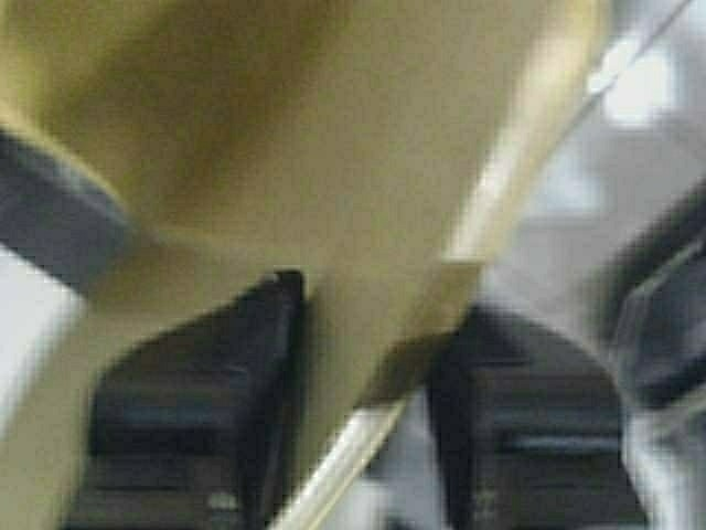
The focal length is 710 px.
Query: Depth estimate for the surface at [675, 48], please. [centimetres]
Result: Approximately 83.7 centimetres.
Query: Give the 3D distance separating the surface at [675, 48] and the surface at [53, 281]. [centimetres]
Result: It comes to 84.7 centimetres.
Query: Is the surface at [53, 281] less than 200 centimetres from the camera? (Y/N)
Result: Y.
